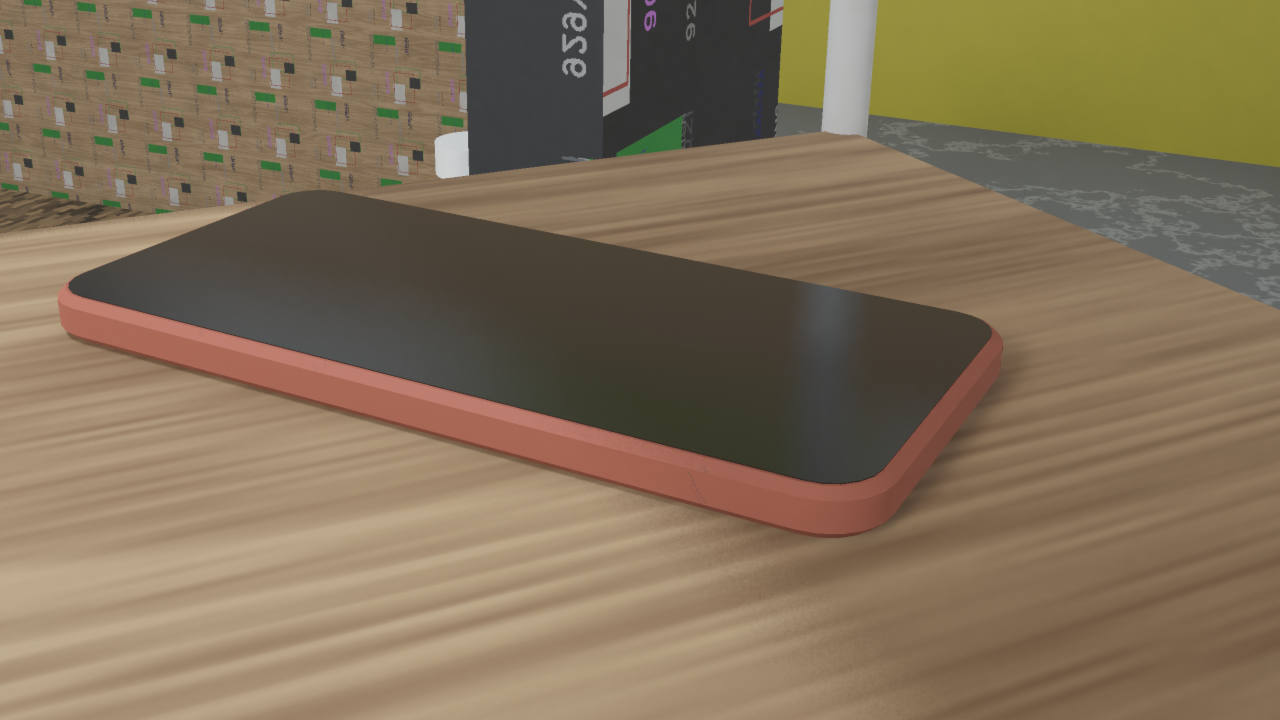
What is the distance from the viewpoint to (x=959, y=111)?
125.6cm

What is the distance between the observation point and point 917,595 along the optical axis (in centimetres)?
18.9

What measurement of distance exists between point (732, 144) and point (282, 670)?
0.786ft

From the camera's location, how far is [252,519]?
0.203 meters

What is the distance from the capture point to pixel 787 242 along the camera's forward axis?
1.028 feet

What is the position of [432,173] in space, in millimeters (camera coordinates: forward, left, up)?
(3549, 495, 445)

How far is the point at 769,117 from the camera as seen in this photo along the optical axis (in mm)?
680

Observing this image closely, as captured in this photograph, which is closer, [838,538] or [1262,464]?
[838,538]

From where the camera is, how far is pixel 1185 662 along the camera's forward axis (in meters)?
0.176

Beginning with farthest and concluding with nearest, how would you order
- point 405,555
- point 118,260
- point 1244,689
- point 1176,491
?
point 118,260, point 1176,491, point 405,555, point 1244,689

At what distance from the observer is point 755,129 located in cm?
66.5

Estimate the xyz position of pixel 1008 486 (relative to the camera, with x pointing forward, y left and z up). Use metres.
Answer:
(0.216, -0.054, -0.018)

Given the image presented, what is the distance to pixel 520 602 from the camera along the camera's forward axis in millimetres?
185

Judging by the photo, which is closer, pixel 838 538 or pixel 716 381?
pixel 838 538

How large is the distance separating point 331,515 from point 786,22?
114.7cm

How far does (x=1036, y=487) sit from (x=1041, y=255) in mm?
105

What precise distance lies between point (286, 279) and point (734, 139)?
400mm

